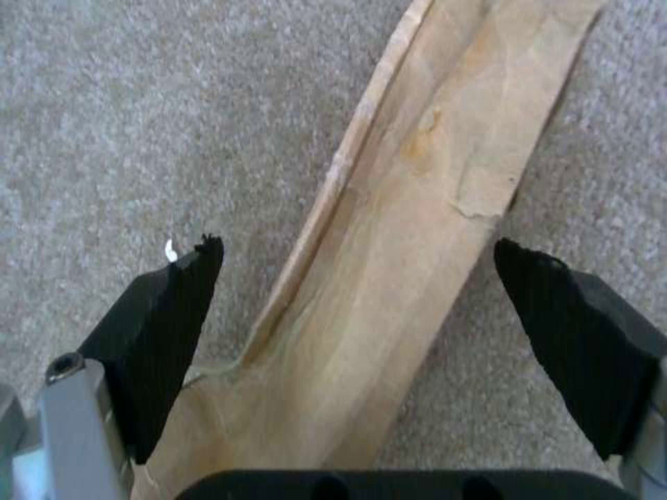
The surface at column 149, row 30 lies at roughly 15.2 cm from the camera.
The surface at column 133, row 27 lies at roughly 15.3 cm from the camera.
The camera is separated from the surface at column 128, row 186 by 15.2 cm.
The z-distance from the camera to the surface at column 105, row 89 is 15.4 cm.
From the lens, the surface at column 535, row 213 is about 13.5 cm away.
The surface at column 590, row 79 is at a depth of 13.4 cm.
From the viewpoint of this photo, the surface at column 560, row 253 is 13.4 cm away.
